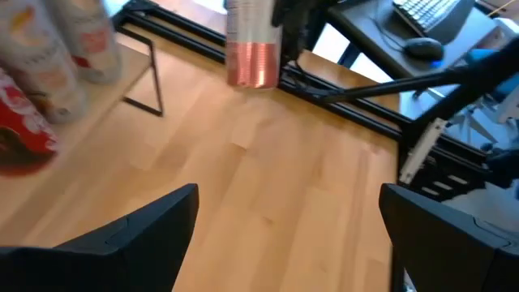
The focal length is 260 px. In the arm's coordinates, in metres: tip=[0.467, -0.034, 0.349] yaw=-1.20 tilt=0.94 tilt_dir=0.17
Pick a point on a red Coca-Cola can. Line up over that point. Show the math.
Red Coca-Cola can: at (27, 136)
Going straight down, the gripper lands at: (209, 281)
Error right in the image ≈ -0.198 m
Error up in the image ≈ 0.098 m
Image right, in the arm's axes = (cos(yaw), sin(yaw)) = (cos(-1.20), sin(-1.20)) = (0.362, -0.932)
Image up, in the arm's axes = (-sin(yaw), cos(yaw)) = (0.932, 0.362)
Move = error right × image right + error up × image up = -0.198 × (0.362, -0.932) + 0.098 × (0.932, 0.362) = (0.020, 0.220) m
New position = tip + move = (0.467, -0.034) + (0.020, 0.220) = (0.487, 0.186) m
Length of the move = √(0.020² + 0.220²) = 0.221 m
Lined up before moving (within 0.02 m)? 0.221 ≥ 0.02, so no
